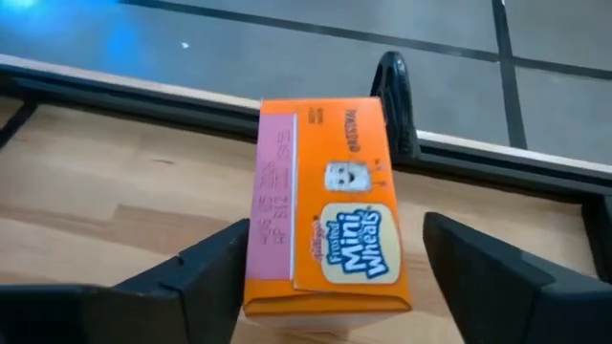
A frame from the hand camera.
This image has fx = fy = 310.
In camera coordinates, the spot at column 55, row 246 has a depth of two hundred five millimetres.
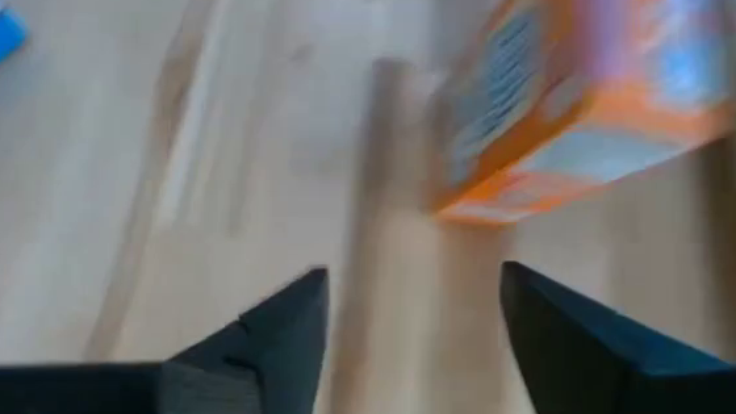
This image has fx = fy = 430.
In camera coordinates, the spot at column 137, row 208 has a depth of one hundred ninety-four millimetres.
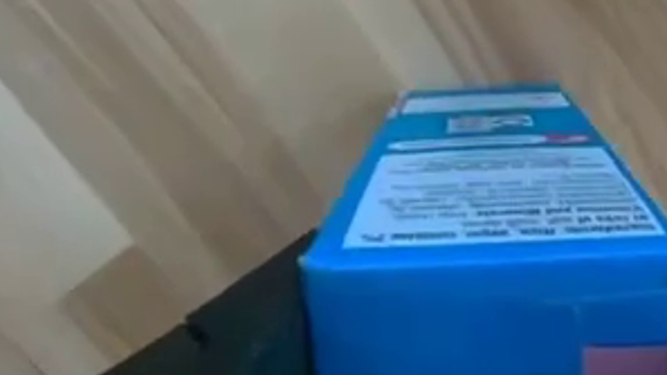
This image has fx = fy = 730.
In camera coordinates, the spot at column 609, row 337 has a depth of seventy-eight millimetres.
